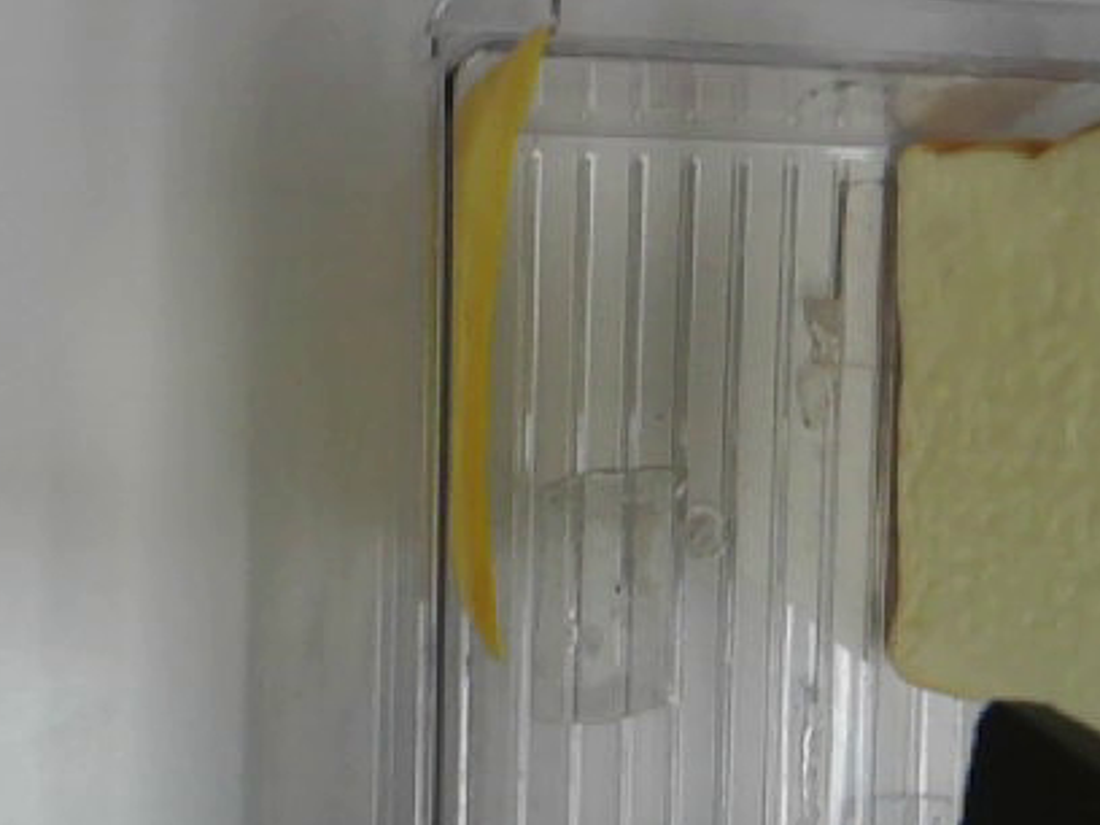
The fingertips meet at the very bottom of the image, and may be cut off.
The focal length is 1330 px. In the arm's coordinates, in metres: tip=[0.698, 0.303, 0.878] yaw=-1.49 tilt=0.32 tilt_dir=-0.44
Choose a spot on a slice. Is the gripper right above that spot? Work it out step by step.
Slice: pixel (1093, 521)
Going straight down, the gripper lands at: (293, 548)
Offset right in the image ≈ 0.130 m
Offset up in the image ≈ 0.014 m
Image right, in the arm's axes = (cos(yaw), sin(yaw)) = (cos(-1.49), sin(-1.49)) = (0.081, -0.997)
Image up, in the arm's axes = (-sin(yaw), cos(yaw)) = (0.997, 0.081)
Move = offset right × image right + offset up × image up = 0.130 × (0.081, -0.997) + 0.014 × (0.997, 0.081) = (0.024, -0.128) m
New position = tip + move = (0.698, 0.303) + (0.024, -0.128) = (0.722, 0.175) m
Length of the move = √(0.024² + (-0.128)²) = 0.130 m
Lined up (within 0.02 m)? 0.130 ≥ 0.02, so no
